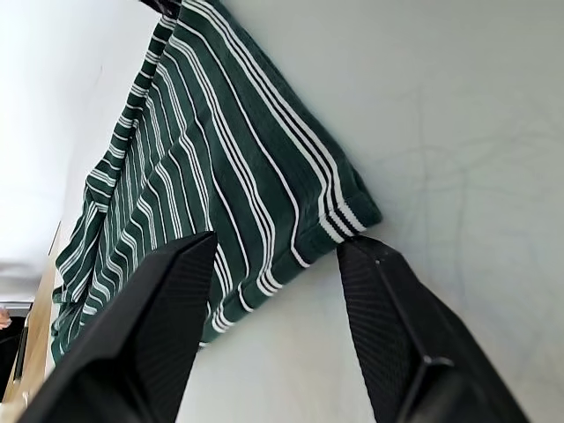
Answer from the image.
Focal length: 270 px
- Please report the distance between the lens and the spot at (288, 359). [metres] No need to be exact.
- about 0.10m
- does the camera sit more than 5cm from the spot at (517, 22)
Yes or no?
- yes
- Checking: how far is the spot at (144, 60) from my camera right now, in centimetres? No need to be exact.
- about 28cm
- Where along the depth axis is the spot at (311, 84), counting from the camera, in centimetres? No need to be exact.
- about 12cm
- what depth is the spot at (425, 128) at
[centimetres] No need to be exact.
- about 9cm
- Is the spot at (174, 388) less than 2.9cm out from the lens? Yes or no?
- no
